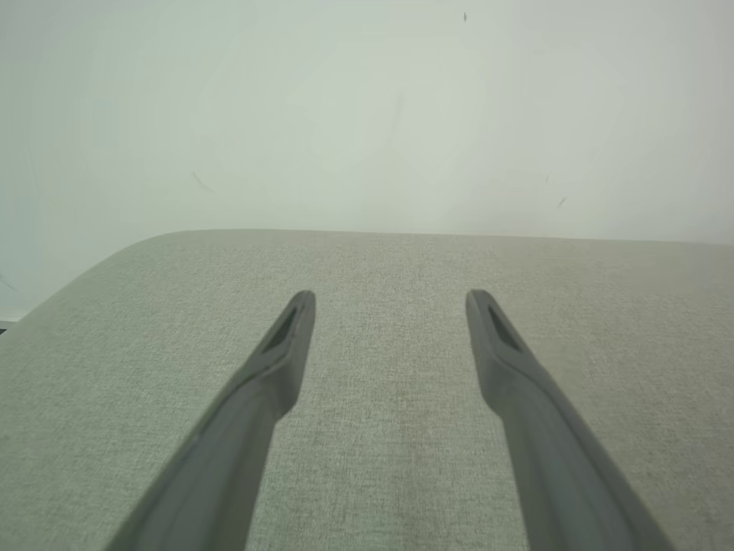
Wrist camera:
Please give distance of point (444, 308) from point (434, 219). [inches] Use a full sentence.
Measured in 3D, the distance from point (444, 308) to point (434, 219) is 13 in.
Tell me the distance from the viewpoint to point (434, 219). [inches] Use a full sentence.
The distance from the camera to point (434, 219) is 24 in.
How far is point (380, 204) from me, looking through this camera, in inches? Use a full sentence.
The camera is separated from point (380, 204) by 24 in.
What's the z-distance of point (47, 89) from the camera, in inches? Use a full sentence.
From the lens, point (47, 89) is about 22 in away.
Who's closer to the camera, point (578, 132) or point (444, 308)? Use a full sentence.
Measured from the camera, the closer of point (578, 132) and point (444, 308) is point (444, 308).
